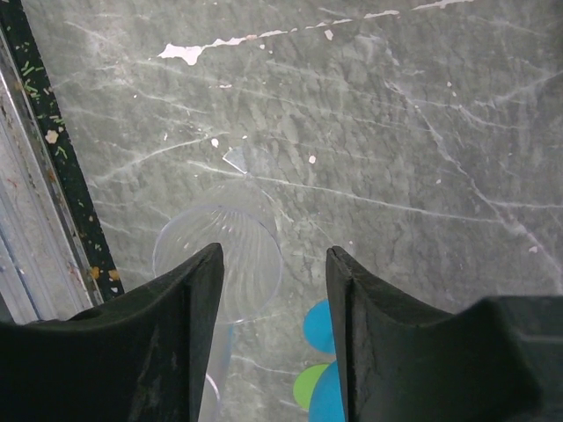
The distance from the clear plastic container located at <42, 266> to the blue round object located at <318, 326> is 0.300 meters.
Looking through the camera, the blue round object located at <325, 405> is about 0.263 meters away.
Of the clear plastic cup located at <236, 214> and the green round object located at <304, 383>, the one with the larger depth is the green round object.
